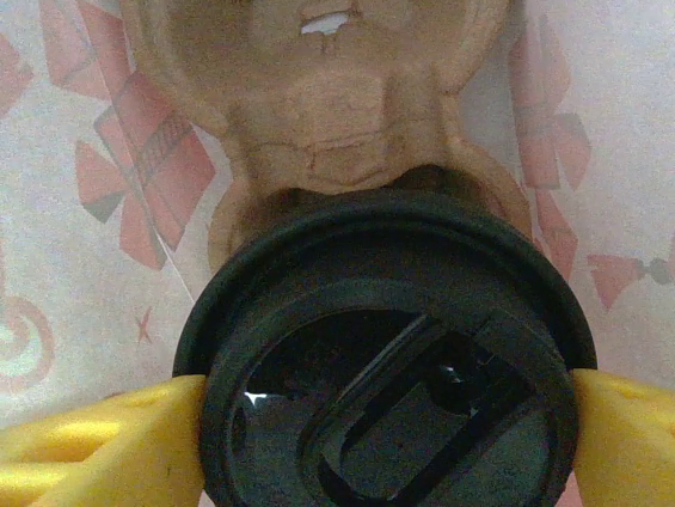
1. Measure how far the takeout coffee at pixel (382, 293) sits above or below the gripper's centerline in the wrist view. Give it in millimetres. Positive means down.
-30
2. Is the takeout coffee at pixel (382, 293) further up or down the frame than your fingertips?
up
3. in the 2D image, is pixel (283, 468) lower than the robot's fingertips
yes
